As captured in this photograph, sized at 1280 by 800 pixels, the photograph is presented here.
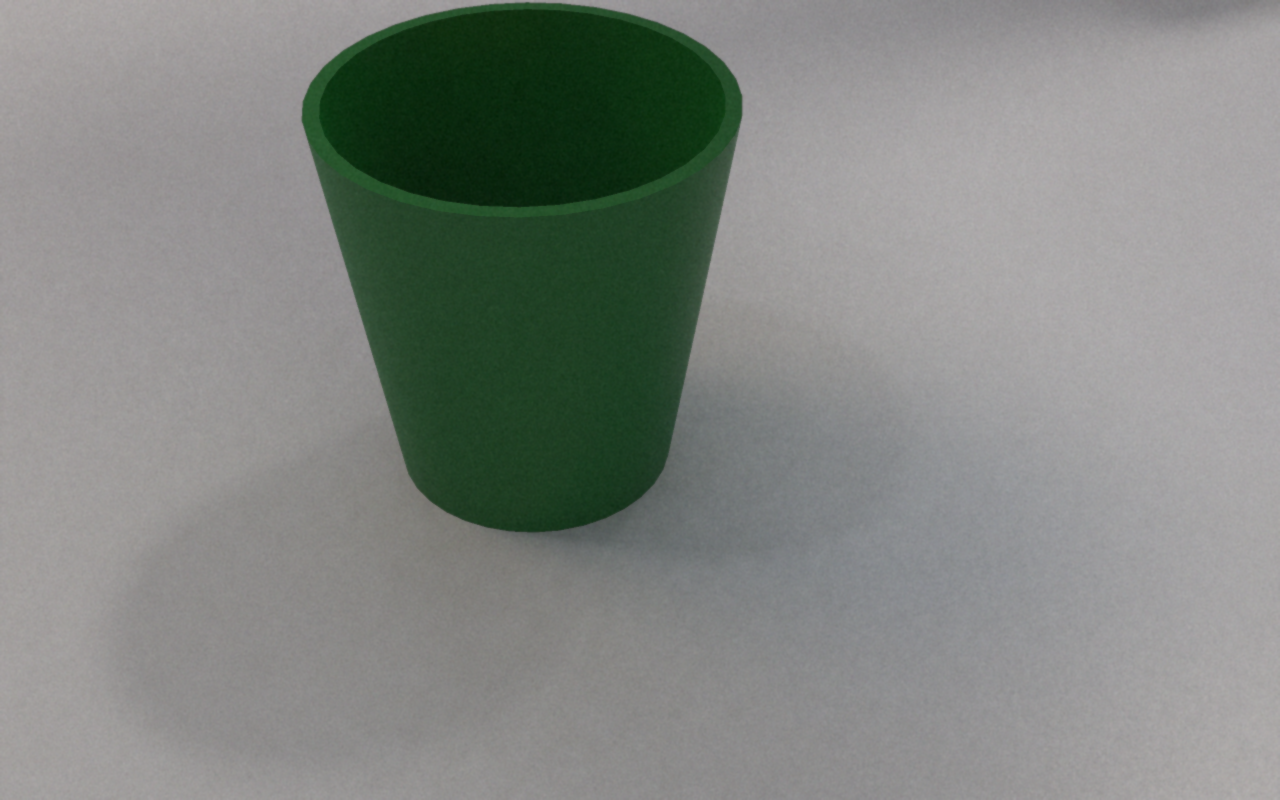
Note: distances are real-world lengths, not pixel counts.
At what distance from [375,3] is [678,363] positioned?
0.769ft

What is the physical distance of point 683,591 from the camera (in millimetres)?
322

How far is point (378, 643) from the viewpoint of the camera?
31.1 centimetres

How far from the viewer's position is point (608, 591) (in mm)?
322

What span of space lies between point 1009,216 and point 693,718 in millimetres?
179

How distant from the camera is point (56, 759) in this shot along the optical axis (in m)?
0.290

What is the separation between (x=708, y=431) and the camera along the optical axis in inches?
14.11

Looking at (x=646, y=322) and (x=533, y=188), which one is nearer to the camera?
(x=646, y=322)

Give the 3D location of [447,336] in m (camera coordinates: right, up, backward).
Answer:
(-0.033, 0.011, -0.299)

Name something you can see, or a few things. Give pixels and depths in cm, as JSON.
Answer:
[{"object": "cup", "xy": [535, 300], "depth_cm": 29.0}]

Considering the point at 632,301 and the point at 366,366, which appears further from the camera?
the point at 366,366

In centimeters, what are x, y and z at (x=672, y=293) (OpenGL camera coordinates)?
(0.6, 1.9, -30.5)

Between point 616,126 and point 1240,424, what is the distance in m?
0.143

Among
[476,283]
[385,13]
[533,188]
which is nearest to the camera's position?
[476,283]

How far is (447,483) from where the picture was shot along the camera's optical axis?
1.085ft

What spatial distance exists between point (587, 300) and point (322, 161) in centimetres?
5.0

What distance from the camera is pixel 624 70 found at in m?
0.335

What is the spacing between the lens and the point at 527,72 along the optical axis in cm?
34.1
